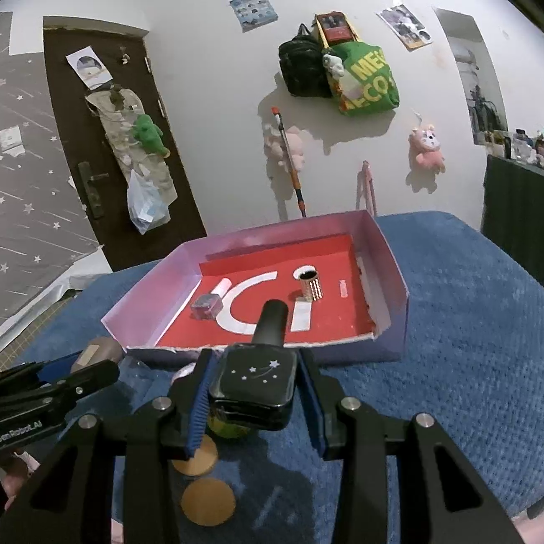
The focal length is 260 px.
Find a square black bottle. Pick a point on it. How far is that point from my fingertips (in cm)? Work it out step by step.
Where the fingertips would meet: at (256, 361), depth ~ 12.9 cm
Square black bottle: at (254, 387), depth ~ 9.6 cm
Ahead = object depth - fingertip depth = 9.6 - 12.9 = -3.3 cm
Right of the fingertips ~ -0.1 cm
Down from the fingertips ~ 0.1 cm
Distance = sqrt(ahead**2 + right**2 + down**2) = sqrt((-3.3)**2 + (-0.1)**2 + 0.1**2) = 3.3 cm
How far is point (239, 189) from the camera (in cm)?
145.5
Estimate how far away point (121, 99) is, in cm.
89.5
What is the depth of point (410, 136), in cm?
97.0
